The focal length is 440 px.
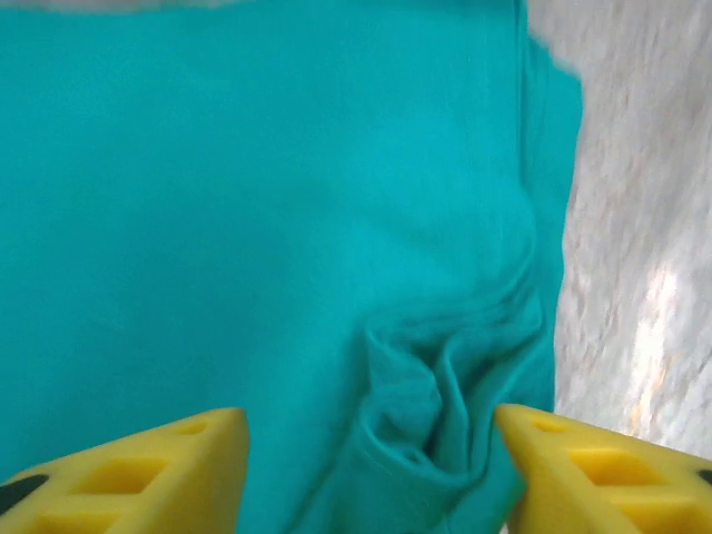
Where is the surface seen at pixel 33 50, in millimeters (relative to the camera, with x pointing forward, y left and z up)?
(209, 158, 105)

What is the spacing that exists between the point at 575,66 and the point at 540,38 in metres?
0.02

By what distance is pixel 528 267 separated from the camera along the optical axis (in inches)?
5.72

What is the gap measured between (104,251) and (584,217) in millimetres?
182

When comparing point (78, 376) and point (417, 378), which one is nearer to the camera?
point (417, 378)

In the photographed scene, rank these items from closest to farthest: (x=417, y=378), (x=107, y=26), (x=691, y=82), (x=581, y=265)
(x=417, y=378)
(x=581, y=265)
(x=691, y=82)
(x=107, y=26)

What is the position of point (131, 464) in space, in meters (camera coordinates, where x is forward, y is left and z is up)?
(0.071, 0.038, -0.032)

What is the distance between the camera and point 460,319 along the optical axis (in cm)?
14.0

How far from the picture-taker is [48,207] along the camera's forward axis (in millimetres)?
178

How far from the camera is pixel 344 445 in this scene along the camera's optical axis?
13.5 centimetres

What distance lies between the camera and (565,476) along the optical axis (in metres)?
0.06

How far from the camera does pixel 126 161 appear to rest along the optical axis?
18.1 centimetres

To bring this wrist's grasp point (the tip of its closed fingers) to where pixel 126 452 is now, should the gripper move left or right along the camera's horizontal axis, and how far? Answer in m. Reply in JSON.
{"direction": "left", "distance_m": 0.040}

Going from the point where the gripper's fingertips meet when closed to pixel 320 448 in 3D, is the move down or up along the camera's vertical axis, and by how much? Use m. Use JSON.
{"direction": "down", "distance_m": 0.022}

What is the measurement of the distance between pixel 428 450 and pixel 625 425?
2.45 inches

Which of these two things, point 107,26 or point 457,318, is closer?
point 457,318

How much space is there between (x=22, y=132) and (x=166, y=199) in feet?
0.27

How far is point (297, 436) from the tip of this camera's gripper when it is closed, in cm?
5.2

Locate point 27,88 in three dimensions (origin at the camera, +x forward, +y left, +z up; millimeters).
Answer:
(201, 156, 84)

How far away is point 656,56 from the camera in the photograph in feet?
0.59

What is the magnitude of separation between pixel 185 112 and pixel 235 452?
15.2cm

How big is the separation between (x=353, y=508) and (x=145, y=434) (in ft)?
0.24

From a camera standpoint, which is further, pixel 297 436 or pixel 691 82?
pixel 691 82

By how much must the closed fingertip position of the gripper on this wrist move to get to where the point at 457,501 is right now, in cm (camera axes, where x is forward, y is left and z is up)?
(2.1, -2.4, -2.7)

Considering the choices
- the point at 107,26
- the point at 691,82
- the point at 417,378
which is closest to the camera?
the point at 417,378

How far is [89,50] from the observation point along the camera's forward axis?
205 millimetres

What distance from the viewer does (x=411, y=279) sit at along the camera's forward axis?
0.486ft
